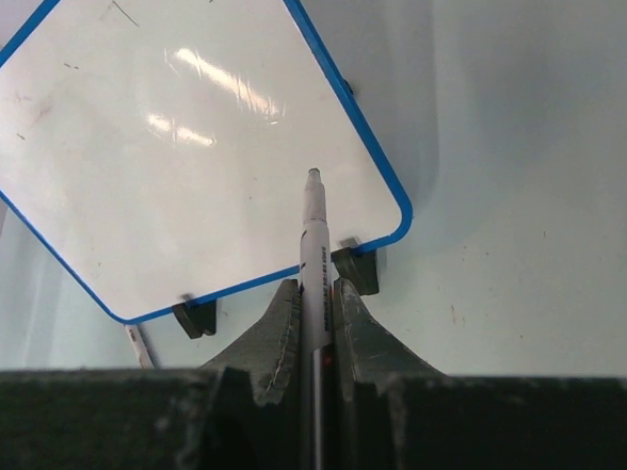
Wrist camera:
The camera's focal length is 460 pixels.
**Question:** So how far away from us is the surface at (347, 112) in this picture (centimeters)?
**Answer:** 23 centimeters

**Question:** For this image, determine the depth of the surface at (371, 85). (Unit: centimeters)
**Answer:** 33 centimeters

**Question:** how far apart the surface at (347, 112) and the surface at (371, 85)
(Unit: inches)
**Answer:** 4 inches

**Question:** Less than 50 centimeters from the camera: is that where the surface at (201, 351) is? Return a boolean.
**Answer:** true

